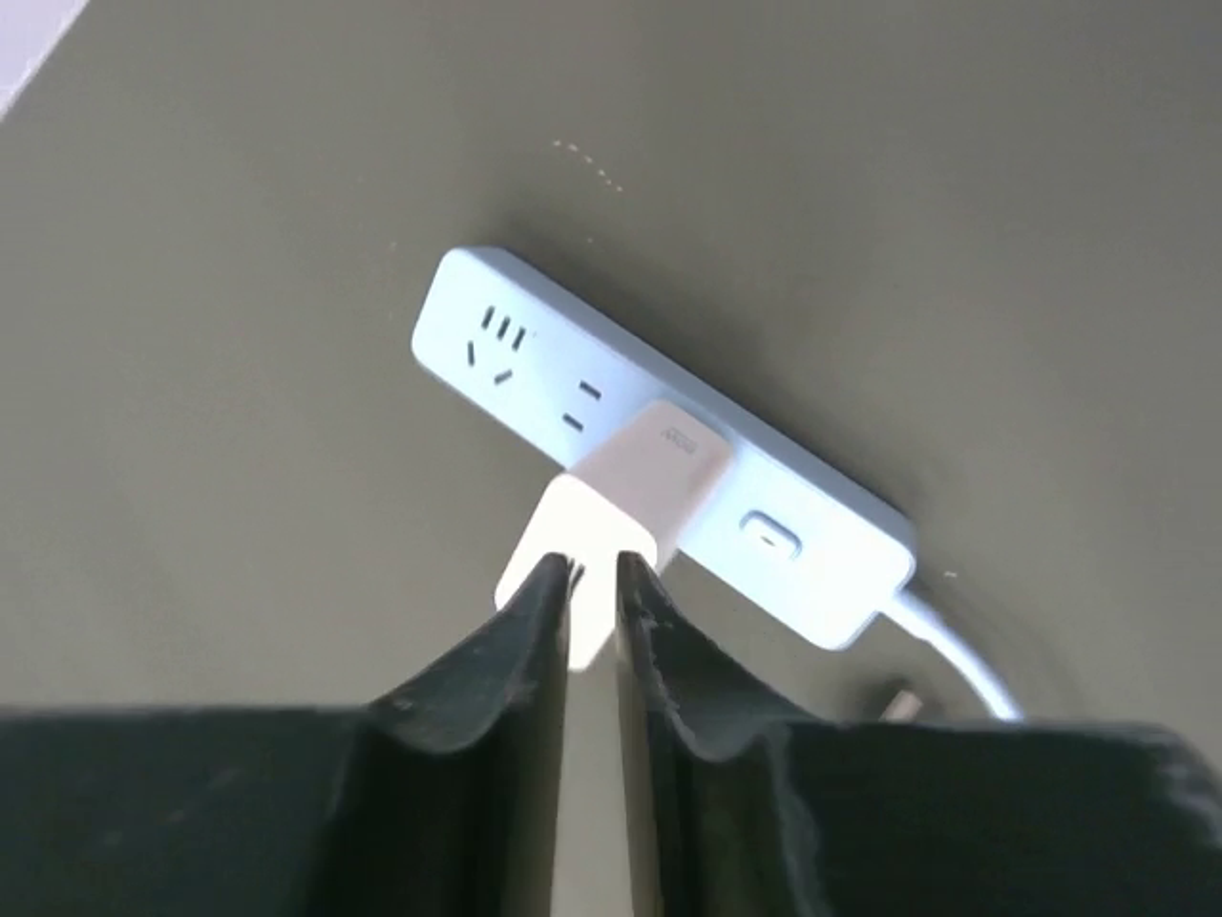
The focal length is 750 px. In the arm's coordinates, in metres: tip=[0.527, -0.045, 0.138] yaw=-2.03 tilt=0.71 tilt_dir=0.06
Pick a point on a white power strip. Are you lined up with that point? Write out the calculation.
White power strip: at (791, 533)
Spot straight below the gripper: (647, 517)
Error right in the image ≈ 0.025 m
Error up in the image ≈ -0.020 m
Image right, in the arm's axes = (cos(yaw), sin(yaw)) = (cos(-2.03), sin(-2.03)) = (-0.443, -0.896)
Image up, in the arm's axes = (-sin(yaw), cos(yaw)) = (0.896, -0.443)
Move = error right · image right + error up · image up = 0.025 · (-0.443, -0.896) + (-0.020) · (0.896, -0.443) = (-0.029, -0.014) m
Goal = tip + move = (0.527, -0.045) + (-0.029, -0.014) = (0.498, -0.059) m
Length of the move = √((-0.029)² + (-0.014)²) = 0.032 m
Lined up (within 0.02 m)? 0.032 ≥ 0.02, so no
